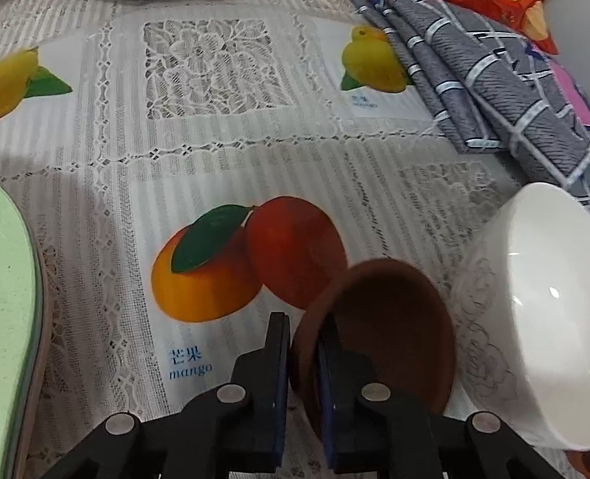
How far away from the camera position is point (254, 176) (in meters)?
0.163

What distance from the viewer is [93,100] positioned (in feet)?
0.506

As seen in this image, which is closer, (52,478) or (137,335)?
(52,478)

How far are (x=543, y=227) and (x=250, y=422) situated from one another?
156 mm

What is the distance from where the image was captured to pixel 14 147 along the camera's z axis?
13.2 cm

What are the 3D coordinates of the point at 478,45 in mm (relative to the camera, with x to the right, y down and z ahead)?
(118, -125, 184)

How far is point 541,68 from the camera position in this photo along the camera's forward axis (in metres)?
0.248

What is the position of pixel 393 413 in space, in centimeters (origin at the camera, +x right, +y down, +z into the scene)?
(2.2, 3.8, 7.0)

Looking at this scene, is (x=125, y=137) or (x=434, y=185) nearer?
(x=125, y=137)

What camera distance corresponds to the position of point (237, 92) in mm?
181

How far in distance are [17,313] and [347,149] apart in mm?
166

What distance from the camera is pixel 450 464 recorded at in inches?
2.51

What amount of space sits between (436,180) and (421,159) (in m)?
0.015

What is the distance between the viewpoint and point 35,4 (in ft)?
0.567

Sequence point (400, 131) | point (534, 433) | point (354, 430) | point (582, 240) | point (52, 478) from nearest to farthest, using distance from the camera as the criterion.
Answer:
point (52, 478) → point (354, 430) → point (534, 433) → point (582, 240) → point (400, 131)

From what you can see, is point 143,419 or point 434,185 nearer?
point 143,419

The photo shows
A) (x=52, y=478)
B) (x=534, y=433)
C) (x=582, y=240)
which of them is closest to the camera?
(x=52, y=478)

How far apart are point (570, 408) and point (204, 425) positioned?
0.165 metres

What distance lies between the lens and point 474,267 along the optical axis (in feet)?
0.409

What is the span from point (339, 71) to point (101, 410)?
8.77 inches

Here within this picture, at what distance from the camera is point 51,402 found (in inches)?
3.98

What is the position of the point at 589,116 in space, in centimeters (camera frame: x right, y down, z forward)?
(30.2, -12.4, 25.9)

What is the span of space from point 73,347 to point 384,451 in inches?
4.43
